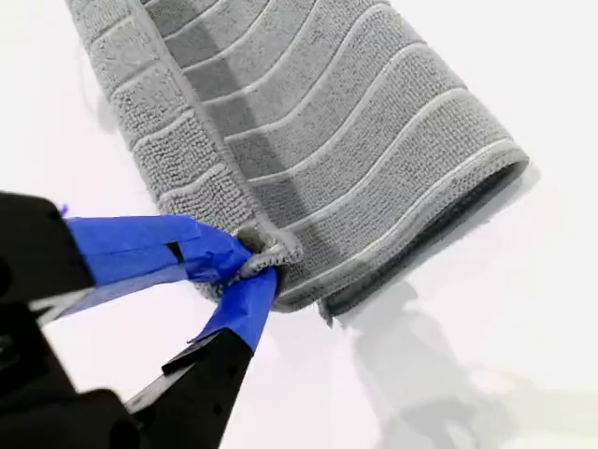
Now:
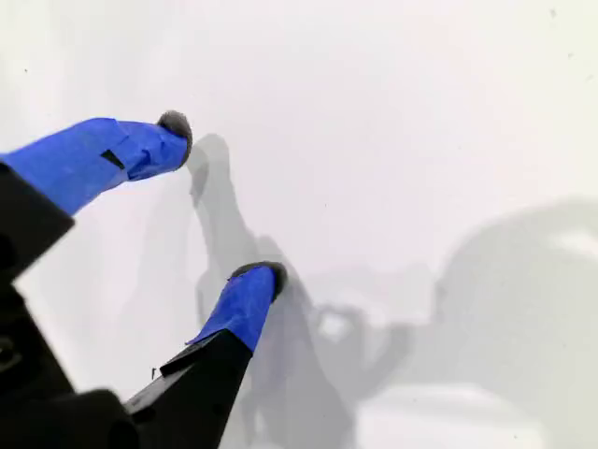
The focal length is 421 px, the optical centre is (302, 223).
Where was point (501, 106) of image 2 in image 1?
out of view
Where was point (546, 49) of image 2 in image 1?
out of view
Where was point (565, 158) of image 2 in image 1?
out of view
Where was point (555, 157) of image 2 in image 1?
out of view
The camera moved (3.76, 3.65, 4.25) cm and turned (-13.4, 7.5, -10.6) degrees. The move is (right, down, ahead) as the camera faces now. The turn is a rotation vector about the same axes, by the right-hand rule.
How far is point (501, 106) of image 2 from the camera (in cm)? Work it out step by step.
Match in image 1: out of view, so can't triangulate
Estimated depth ≈ 11.2 cm
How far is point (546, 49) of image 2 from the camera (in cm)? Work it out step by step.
Match in image 1: out of view, so can't triangulate
Estimated depth ≈ 10.5 cm
